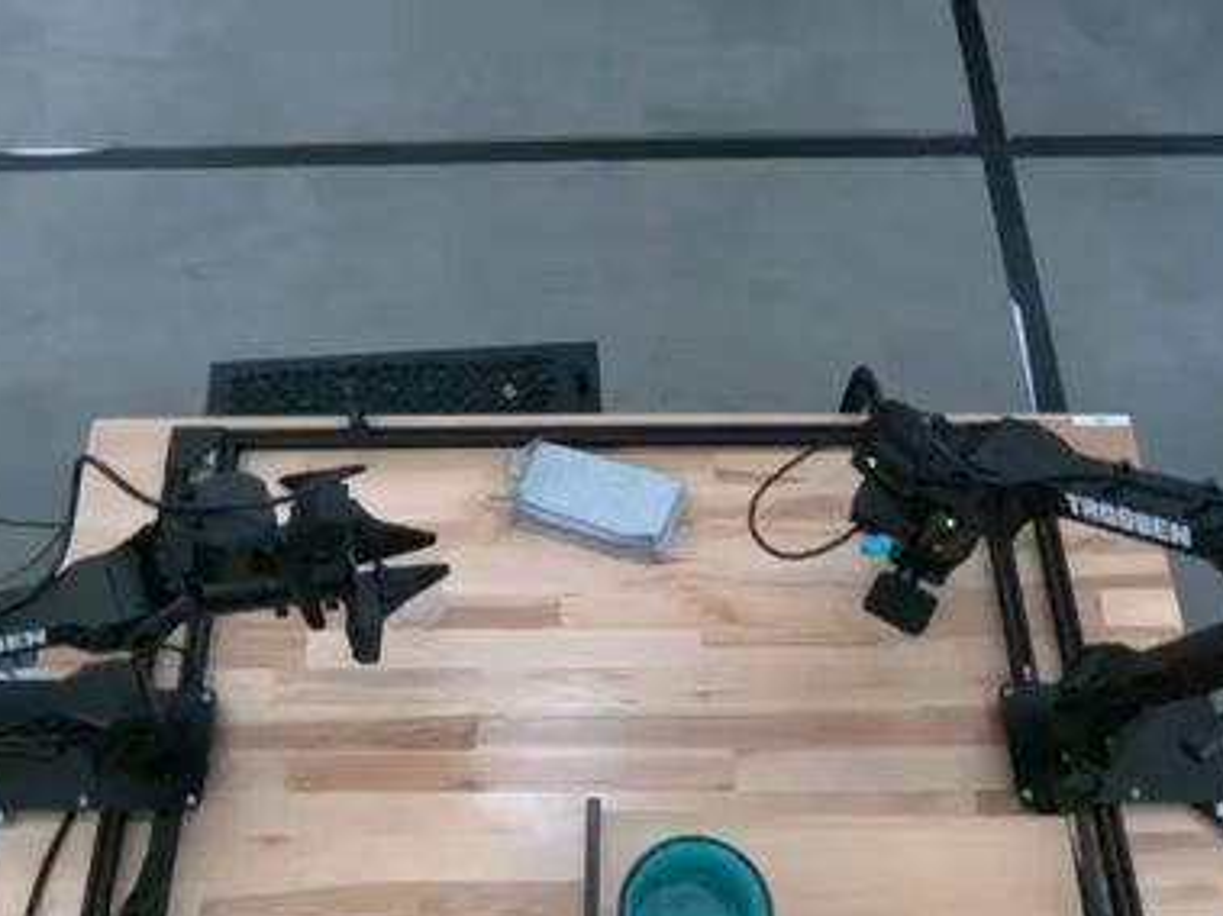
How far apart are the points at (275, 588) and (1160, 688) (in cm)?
72.1
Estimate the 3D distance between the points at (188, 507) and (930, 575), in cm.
65.5
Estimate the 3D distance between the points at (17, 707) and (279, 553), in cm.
25.6
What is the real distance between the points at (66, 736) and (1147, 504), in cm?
88.3
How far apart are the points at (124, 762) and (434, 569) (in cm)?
34.7
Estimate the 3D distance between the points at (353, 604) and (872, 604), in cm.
47.3
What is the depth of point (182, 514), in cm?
73.8
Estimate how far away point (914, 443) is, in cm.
86.4
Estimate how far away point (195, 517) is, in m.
0.739
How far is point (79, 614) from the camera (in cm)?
75.5
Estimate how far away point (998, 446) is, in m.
0.802
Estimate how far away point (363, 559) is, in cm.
91.1
